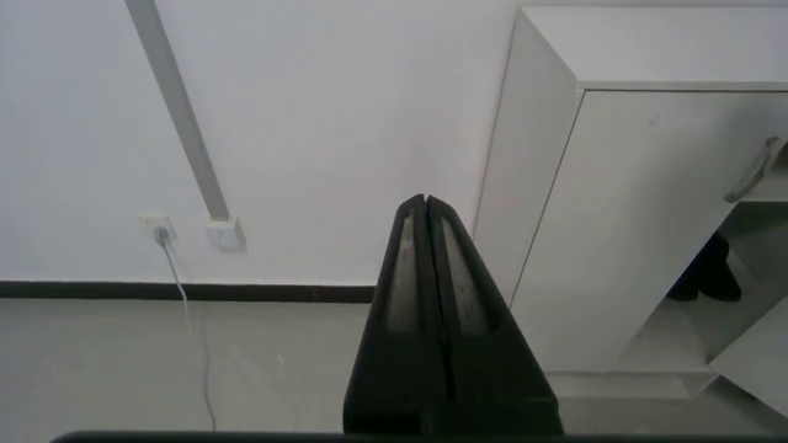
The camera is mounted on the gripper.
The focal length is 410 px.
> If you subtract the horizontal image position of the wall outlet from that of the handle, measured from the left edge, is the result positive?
yes
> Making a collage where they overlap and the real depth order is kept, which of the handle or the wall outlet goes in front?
the handle
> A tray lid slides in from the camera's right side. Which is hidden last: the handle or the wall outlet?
the wall outlet
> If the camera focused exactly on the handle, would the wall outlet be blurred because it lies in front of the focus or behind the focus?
behind the focus
